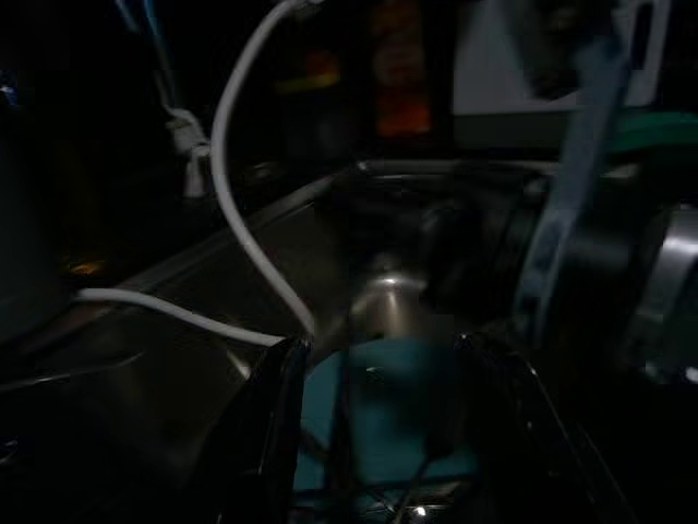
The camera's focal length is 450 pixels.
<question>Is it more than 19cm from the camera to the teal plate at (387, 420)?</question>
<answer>yep</answer>
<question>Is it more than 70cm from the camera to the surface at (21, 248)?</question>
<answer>nope</answer>
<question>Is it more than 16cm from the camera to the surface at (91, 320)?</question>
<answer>yep</answer>
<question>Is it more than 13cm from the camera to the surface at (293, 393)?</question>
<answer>nope</answer>
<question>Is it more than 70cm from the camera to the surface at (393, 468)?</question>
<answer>nope</answer>
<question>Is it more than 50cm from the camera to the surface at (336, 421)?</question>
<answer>nope</answer>
